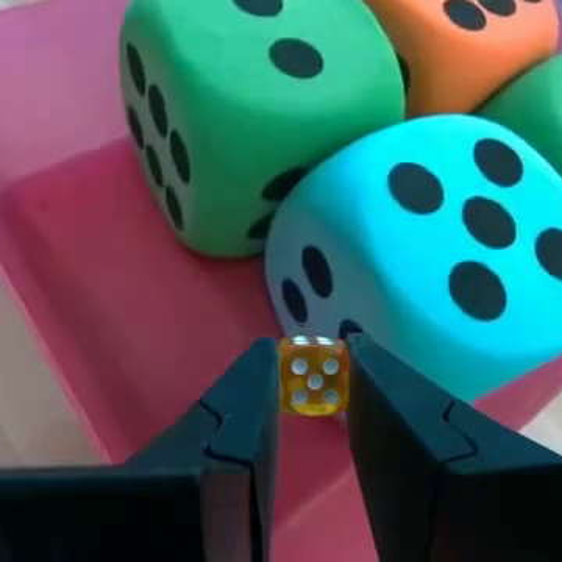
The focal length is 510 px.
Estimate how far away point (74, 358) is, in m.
0.181
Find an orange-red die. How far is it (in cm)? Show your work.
Pixel: (314, 359)
Edge pixels: (313, 337), (313, 416)
Apparent span = 416 - 337 = 79 px
Actual span ≈ 1.7 cm
Distance = focal length × actual span / apparent span = 510 × 1.7 / 79 = 11.0 cm
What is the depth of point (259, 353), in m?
0.095
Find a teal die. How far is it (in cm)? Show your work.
Pixel: (436, 250)
Edge pixels: (365, 138), (496, 387)
Apparent span = √((496 - 365)² + (387 - 138)²) = 281 px
Actual span ≈ 7.7 cm
Distance = focal length × actual span / apparent span = 510 × 7.7 / 281 = 14.0 cm
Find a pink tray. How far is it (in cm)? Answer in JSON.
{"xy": [144, 313], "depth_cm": 19.4}
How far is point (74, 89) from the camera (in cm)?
19.0
